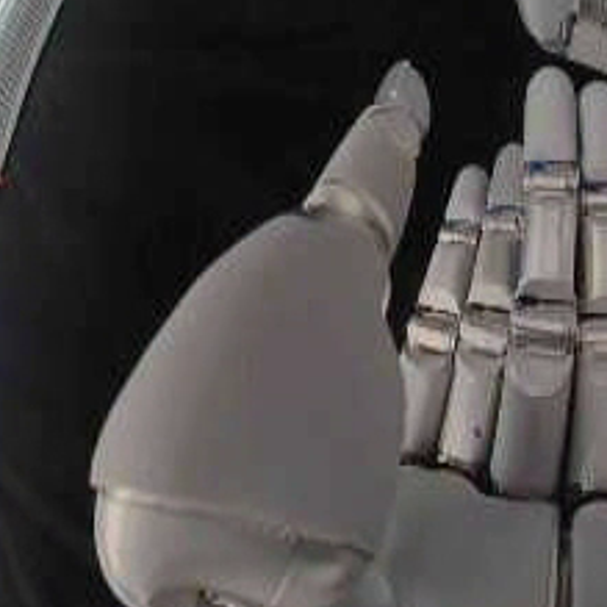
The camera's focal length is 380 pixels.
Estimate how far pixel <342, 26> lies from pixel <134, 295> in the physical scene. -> approx. 65.5 centimetres
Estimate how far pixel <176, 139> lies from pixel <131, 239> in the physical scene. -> approx. 21.0 centimetres
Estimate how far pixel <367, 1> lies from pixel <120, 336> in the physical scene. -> approx. 80.6 centimetres
